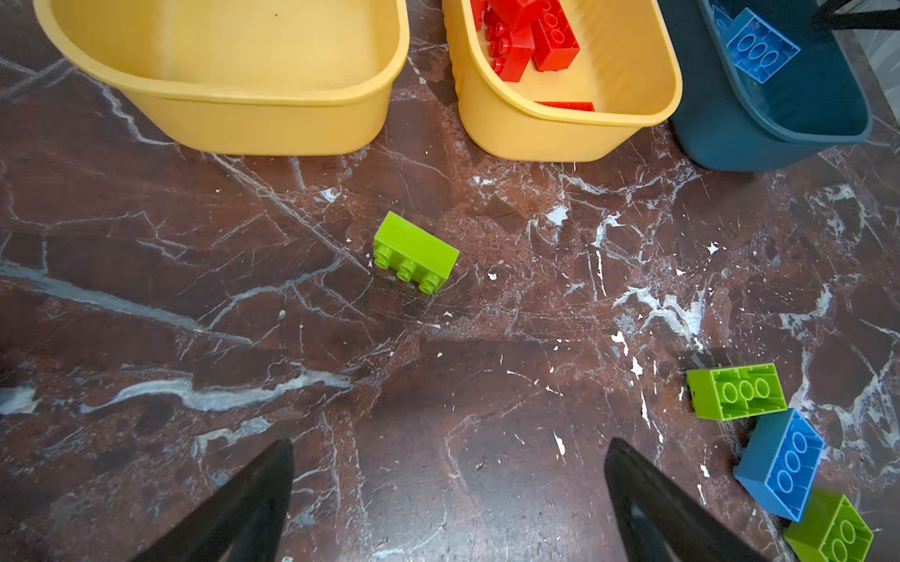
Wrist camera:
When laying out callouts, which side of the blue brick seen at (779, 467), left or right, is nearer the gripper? Left.
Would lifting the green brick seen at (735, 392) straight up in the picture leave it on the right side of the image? Yes.
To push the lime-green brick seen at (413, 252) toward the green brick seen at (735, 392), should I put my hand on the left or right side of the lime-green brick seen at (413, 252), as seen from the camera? Left.
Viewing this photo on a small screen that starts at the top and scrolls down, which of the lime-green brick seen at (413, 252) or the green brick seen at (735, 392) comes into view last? The green brick.
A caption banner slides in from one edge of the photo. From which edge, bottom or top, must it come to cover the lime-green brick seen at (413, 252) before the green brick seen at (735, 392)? Top.
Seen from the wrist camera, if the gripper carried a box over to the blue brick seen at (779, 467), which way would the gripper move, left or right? Right.
